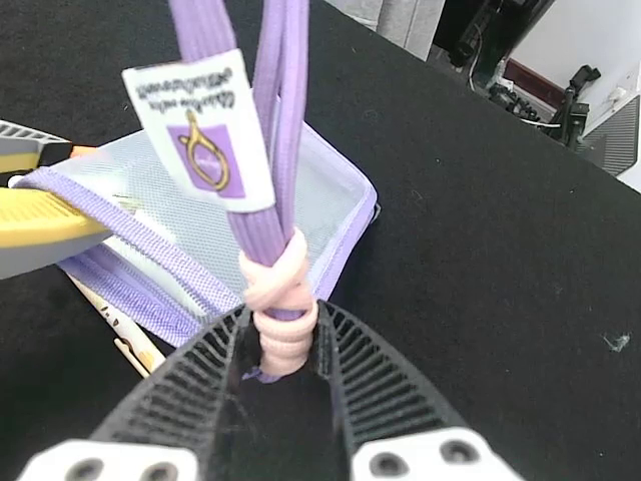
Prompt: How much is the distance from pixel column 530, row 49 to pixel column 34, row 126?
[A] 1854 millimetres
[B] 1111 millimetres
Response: A

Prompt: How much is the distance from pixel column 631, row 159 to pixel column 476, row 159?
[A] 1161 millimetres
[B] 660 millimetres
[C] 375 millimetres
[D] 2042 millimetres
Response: A

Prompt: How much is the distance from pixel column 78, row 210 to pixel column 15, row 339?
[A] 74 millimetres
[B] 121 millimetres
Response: B

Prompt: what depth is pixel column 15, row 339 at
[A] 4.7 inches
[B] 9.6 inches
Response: B

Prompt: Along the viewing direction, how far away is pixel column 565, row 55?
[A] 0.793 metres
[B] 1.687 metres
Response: B

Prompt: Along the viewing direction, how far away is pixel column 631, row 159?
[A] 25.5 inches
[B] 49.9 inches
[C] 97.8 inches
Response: B

